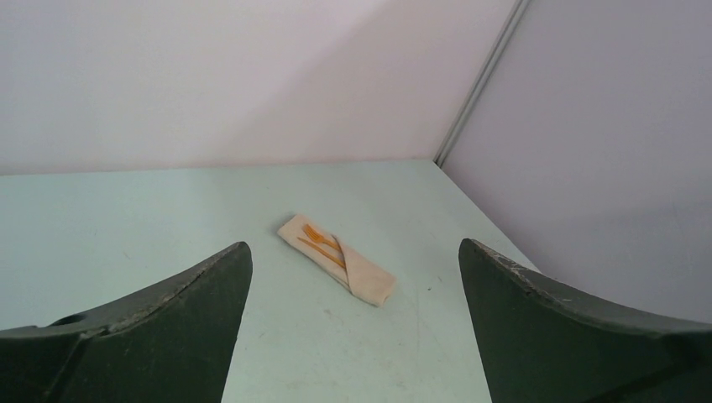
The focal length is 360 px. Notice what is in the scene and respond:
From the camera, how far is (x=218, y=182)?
2.659 ft

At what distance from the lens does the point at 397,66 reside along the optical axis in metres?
0.91

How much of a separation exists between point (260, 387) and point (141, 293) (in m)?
0.49

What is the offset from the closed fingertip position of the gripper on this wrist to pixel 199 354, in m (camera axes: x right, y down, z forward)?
(-0.043, 0.025, -0.049)

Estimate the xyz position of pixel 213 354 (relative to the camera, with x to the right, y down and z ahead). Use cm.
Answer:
(-4.5, 4.7, 11.1)

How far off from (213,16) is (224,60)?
0.08 m

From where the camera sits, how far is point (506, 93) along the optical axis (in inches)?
40.19

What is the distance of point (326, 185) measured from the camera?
3.044 feet

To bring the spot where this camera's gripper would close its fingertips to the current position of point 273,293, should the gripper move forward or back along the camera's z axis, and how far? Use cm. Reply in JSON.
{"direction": "forward", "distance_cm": 48.9}

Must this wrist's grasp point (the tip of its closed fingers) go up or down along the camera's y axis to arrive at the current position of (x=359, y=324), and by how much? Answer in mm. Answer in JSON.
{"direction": "down", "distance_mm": 200}

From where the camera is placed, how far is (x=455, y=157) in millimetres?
1201

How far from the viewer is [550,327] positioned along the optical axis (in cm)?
7.9

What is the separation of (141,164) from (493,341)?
841mm

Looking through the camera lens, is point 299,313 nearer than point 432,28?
Yes

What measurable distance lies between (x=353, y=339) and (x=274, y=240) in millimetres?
253

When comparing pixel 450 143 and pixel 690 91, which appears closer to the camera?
pixel 690 91

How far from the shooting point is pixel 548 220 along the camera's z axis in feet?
3.13

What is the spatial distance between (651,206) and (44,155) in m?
1.23

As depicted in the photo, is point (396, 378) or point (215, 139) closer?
point (396, 378)

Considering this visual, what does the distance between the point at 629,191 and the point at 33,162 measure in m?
1.22

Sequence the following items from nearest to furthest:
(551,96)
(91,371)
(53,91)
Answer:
(91,371) → (53,91) → (551,96)

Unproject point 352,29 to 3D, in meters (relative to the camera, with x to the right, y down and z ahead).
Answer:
(-0.012, -0.379, 0.786)

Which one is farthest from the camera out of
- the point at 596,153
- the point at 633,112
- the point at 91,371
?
the point at 596,153

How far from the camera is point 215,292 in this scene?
111mm

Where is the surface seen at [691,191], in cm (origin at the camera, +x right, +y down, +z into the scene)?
(66.4, -2.2, 71.1)

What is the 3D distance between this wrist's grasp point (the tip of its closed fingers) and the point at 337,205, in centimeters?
73.5

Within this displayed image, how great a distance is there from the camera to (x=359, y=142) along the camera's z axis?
1.03 metres
